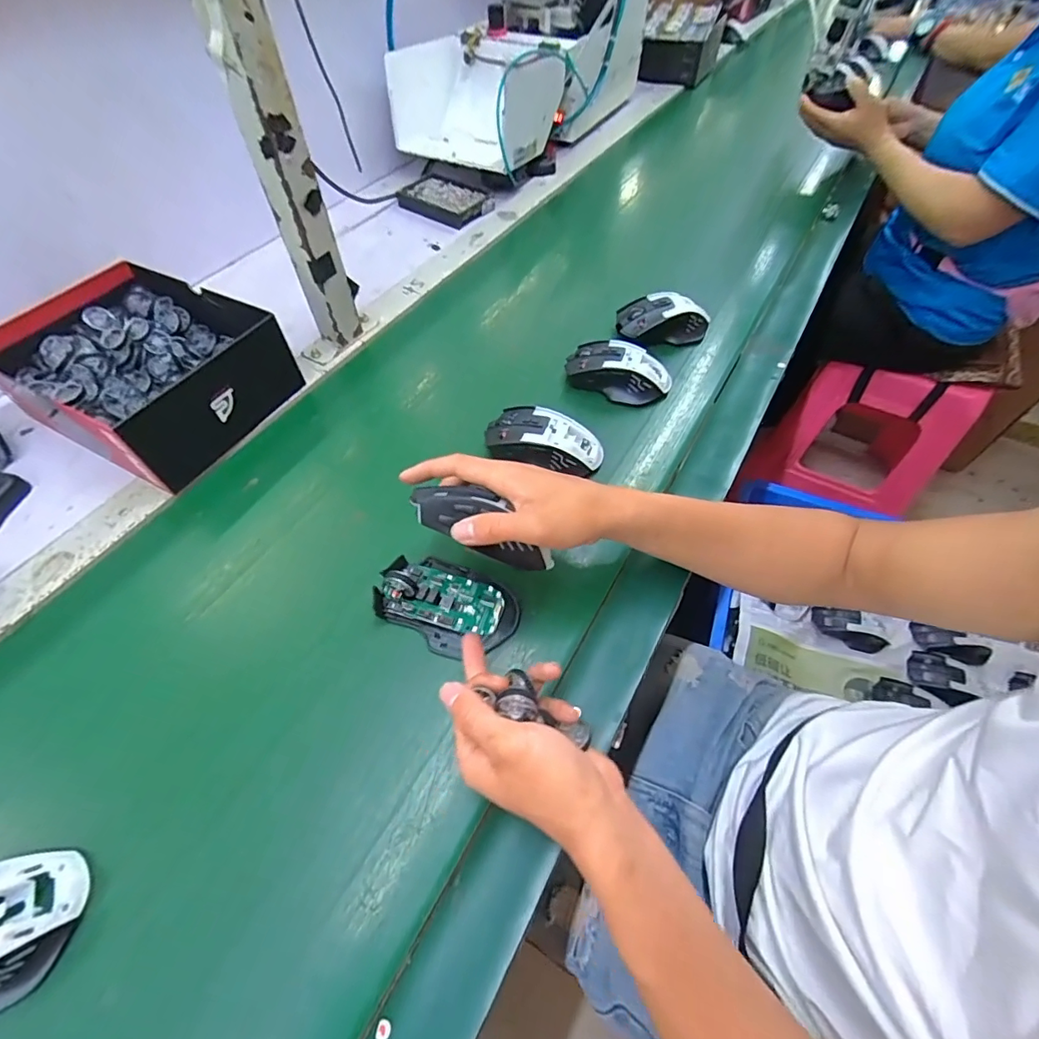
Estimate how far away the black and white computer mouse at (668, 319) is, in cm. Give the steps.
Edge pixels: (615, 318), (710, 319)
Real size ≈ 11.5 cm
Size in pixels = √((710 − 615)² + (319 − 318)²) = 95 px
Focal length ≈ 500 px
Depth = focal length × real size ÷ size in pixels = 500 × 11.5 ÷ 95 = 60.5 cm
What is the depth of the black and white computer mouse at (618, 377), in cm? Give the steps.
Edge pixels: (570, 355), (668, 393)
Real size ≈ 11.8 cm
Size in pixels = √((668 − 570)² + (393 − 355)²) = 105 px
Depth = focal length × real size ÷ size in pixels = 500 × 11.8 ÷ 105 = 56.2 cm
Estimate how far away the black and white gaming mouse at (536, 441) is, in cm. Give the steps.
Edge pixels: (486, 428), (604, 453)
Real size ≈ 12.1 cm
Size in pixels = √((604 − 486)² + (453 − 428)²) = 121 px
Depth = focal length × real size ÷ size in pixels = 500 × 12.1 ÷ 121 = 50.0 cm
